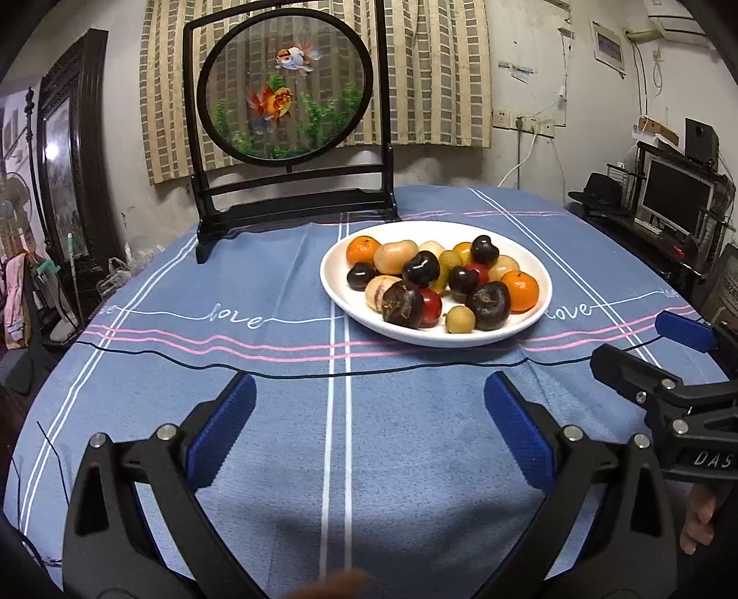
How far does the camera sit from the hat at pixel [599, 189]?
Roughly 34.4 in.
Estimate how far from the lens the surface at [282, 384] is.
Roughly 8.3 in.
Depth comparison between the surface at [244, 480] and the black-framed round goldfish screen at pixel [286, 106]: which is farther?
The black-framed round goldfish screen at pixel [286, 106].
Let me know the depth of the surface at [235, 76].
Roughly 13.2 in.
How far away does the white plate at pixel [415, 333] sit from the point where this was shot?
Roughly 8.1 in.
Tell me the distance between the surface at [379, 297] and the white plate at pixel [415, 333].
Roughly 2.6 in.
